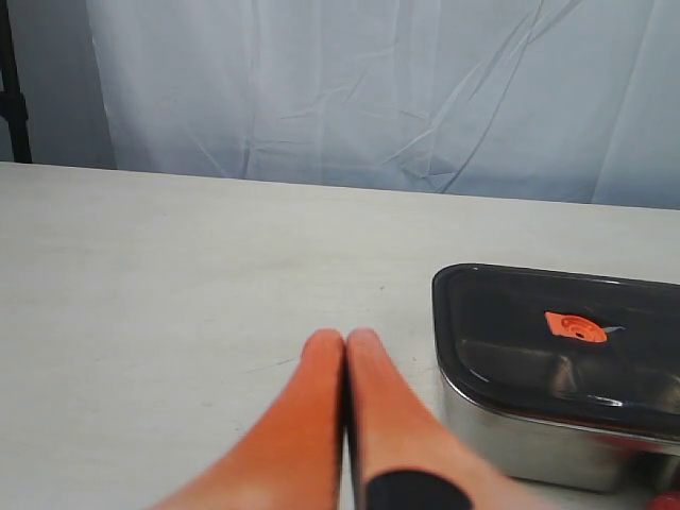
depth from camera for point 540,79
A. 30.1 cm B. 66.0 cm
B
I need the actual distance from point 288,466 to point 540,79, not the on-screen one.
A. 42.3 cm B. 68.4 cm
B
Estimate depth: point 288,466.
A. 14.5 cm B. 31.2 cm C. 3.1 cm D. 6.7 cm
D
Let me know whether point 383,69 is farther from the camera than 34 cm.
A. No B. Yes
B
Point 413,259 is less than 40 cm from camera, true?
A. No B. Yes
A
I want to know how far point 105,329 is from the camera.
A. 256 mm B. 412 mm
B
